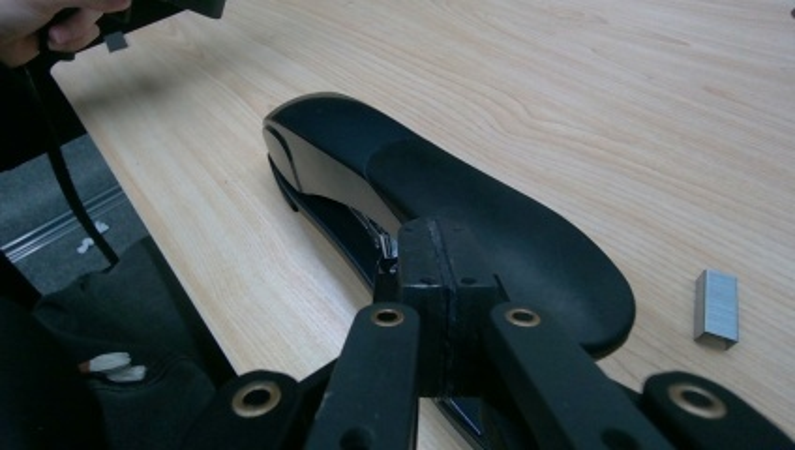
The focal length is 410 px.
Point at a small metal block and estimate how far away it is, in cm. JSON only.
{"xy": [717, 285], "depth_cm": 18.6}
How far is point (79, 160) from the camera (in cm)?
138.5
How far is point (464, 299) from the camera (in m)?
0.079
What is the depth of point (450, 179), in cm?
15.8
